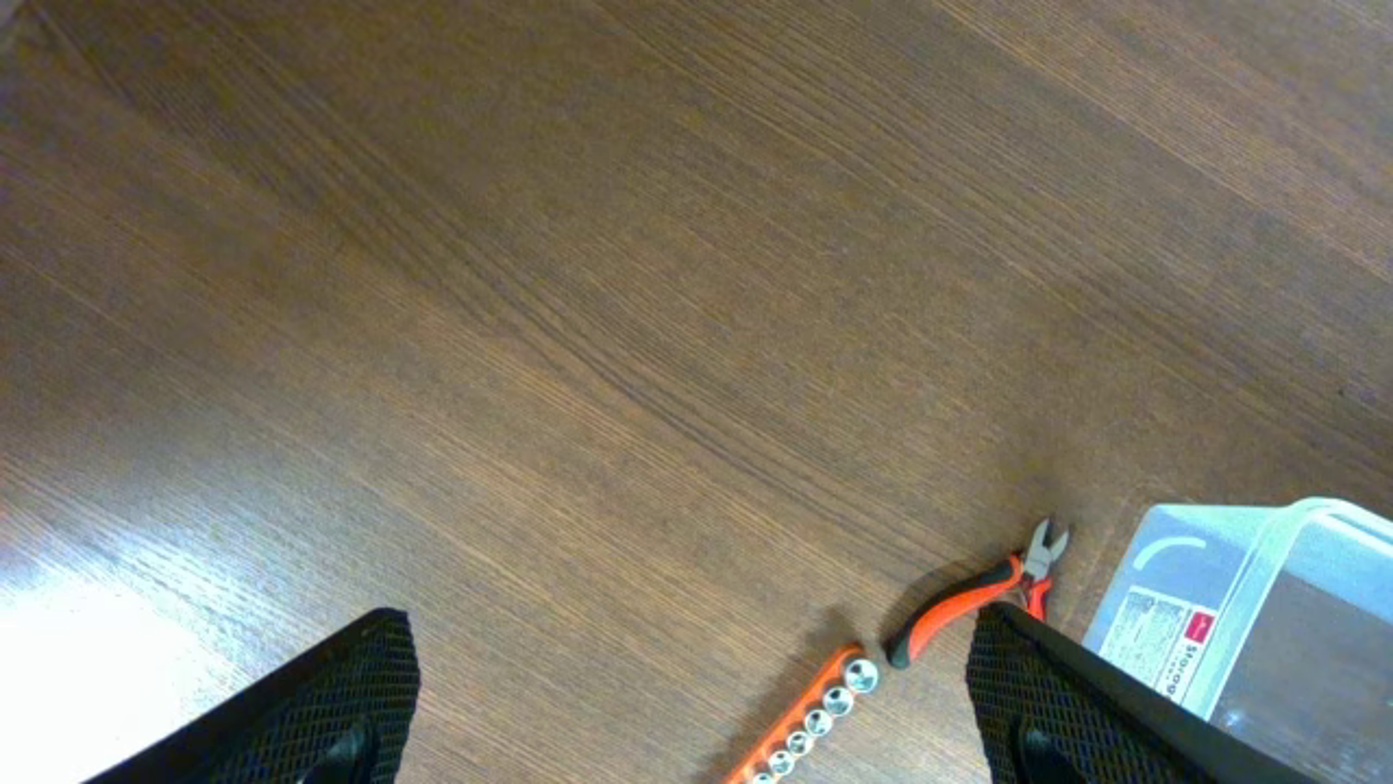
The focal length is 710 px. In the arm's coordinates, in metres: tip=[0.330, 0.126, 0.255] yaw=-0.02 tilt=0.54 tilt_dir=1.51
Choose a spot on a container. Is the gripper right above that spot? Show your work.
Container: at (1246, 613)
Going straight down, the gripper lands at: (686, 503)
Gap right in the image: about 0.214 m
Gap up in the image: about -0.035 m
Image right, in the arm's axes = (cos(yaw), sin(yaw)) = (cos(-0.02), sin(-0.02)) = (1.000, -0.020)
Image up, in the arm's axes = (-sin(yaw), cos(yaw)) = (0.020, 1.000)
Move = gap right * image right + gap up * image up = 0.214 * (1.000, -0.020) + (-0.035) * (0.020, 1.000) = (0.213, -0.039) m
New position = tip + move = (0.330, 0.126) + (0.213, -0.039) = (0.543, 0.087) m
Distance to move = sqrt(0.213^2 + (-0.039)^2) = 0.217 m
Lined up (within 0.02 m)? 0.217 >= 0.02, so no
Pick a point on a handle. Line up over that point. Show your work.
Handle: at (937, 608)
Going straight down, the gripper lands at: (686, 503)
Gap right in the image: about 0.125 m
Gap up in the image: about -0.052 m
Image right, in the arm's axes = (cos(yaw), sin(yaw)) = (cos(-0.02), sin(-0.02)) = (1.000, -0.020)
Image up, in the arm's axes = (-sin(yaw), cos(yaw)) = (0.020, 1.000)
Move = gap right * image right + gap up * image up = 0.125 * (1.000, -0.020) + (-0.052) * (0.020, 1.000) = (0.124, -0.054) m
New position = tip + move = (0.330, 0.126) + (0.124, -0.054) = (0.454, 0.072) m
Distance to move = sqrt(0.124^2 + (-0.054)^2) = 0.135 m
Lined up before moving (within 0.02 m)? 0.135 >= 0.02, so no
